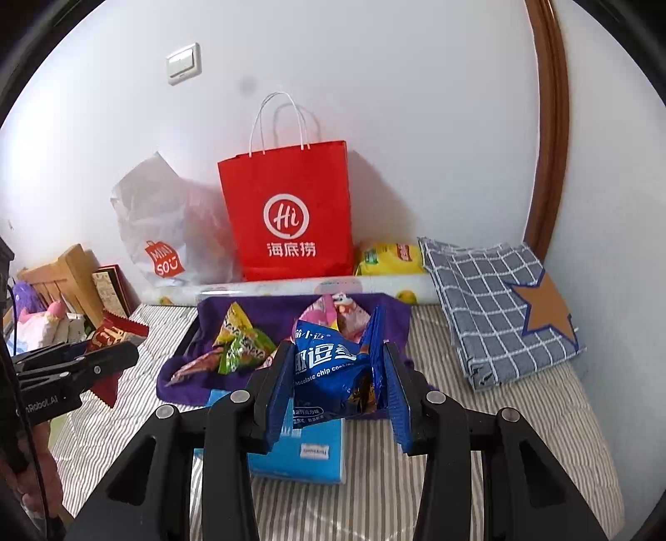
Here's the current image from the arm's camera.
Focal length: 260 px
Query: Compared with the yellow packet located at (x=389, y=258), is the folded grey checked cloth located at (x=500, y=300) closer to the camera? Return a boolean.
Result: True
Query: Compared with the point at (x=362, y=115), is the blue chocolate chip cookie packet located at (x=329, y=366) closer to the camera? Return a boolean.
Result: True
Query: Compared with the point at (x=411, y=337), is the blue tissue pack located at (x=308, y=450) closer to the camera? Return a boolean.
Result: True
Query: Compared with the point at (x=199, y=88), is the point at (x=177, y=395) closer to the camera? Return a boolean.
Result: True
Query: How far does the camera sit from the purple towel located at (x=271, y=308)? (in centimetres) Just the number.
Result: 43.9
